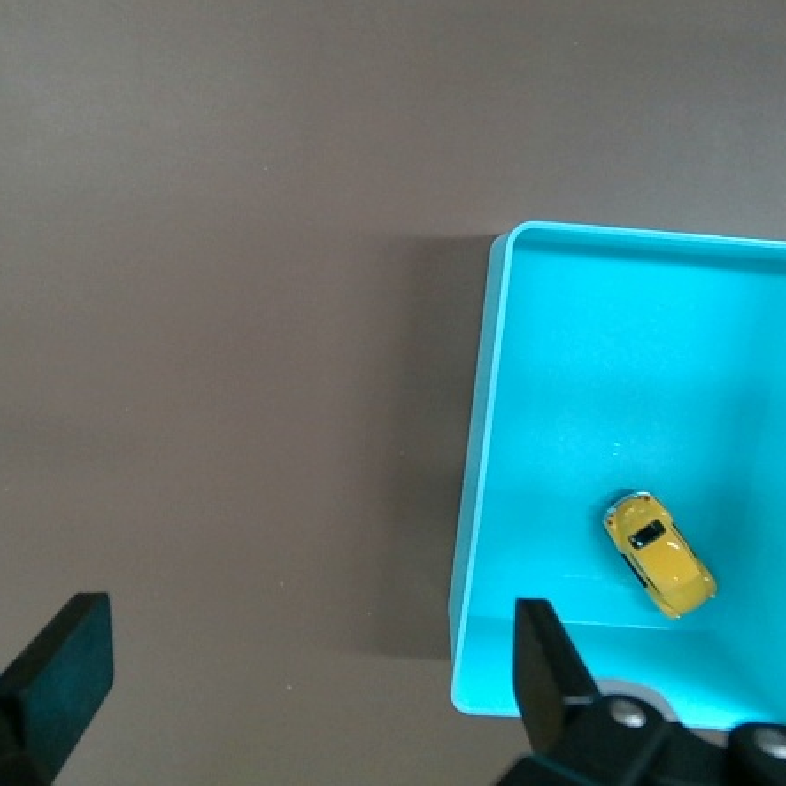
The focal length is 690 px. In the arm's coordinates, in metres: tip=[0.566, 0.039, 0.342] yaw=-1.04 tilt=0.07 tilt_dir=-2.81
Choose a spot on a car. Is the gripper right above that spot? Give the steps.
Car: pixel (680, 583)
Going straight down, the gripper lands at: (350, 362)
Gap right in the image ≈ 0.238 m
Gap up in the image ≈ -0.159 m
Image right, in the arm's axes = (cos(yaw), sin(yaw)) = (cos(-1.04), sin(-1.04)) = (0.506, -0.862)
Image up, in the arm's axes = (-sin(yaw), cos(yaw)) = (0.862, 0.506)
Move = gap right · image right + gap up · image up = 0.238 · (0.506, -0.862) + (-0.159) · (0.862, 0.506) = (-0.017, -0.286) m
Target = tip + move = (0.566, 0.039) + (-0.017, -0.286) = (0.549, -0.247) m
Length of the move = √((-0.017)² + (-0.286)²) = 0.287 m
Lined up (within 0.02 m)? 0.287 ≥ 0.02, so no
